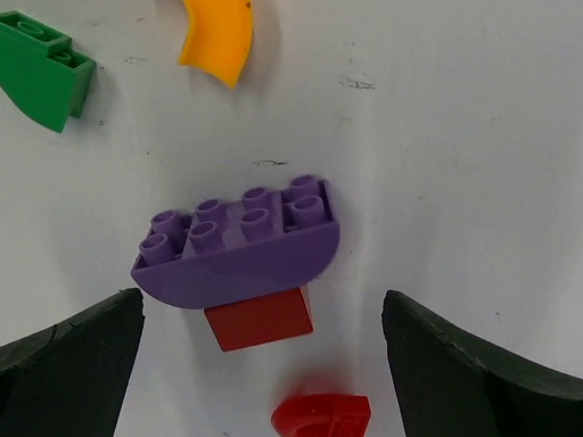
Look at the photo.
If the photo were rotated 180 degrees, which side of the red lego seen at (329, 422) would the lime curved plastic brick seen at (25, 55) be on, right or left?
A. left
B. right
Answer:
B
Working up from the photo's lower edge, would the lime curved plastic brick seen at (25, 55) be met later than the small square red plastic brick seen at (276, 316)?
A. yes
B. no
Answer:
A
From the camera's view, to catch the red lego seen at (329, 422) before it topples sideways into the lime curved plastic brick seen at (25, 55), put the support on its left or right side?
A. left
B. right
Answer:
A
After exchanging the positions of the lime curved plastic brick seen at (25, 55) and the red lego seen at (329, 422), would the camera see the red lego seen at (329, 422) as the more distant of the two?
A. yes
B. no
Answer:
B
